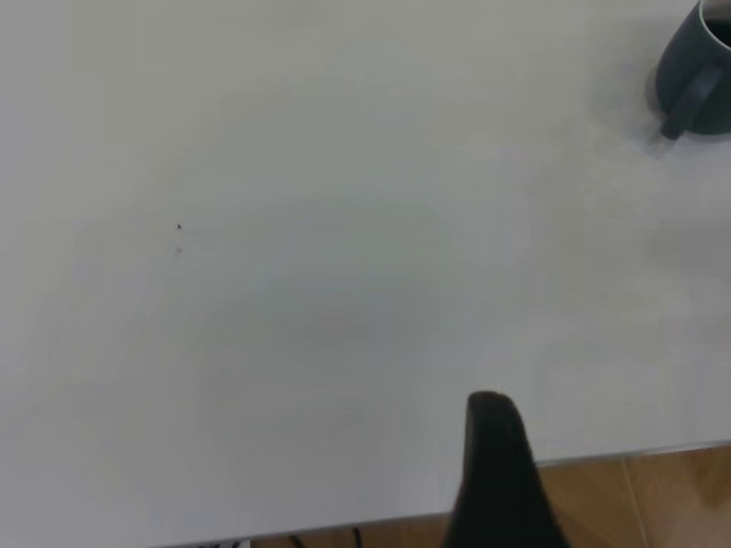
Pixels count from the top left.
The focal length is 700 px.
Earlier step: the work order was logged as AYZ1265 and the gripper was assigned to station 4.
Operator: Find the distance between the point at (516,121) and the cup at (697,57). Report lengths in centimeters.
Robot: approximately 14.0 centimeters
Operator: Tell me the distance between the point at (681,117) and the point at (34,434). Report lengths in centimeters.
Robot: approximately 52.9 centimeters
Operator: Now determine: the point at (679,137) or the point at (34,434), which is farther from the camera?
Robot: the point at (679,137)
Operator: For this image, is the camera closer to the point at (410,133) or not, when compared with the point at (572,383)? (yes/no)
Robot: no
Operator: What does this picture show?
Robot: A mostly bare white tabletop seen from above, with a dark mug at the upper right, a dark gripper finger at the bottom edge and a brown floor below.
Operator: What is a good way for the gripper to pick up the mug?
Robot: Grasp its handle, keeping it upright.
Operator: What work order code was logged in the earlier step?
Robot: The work order code was AYZ1265.
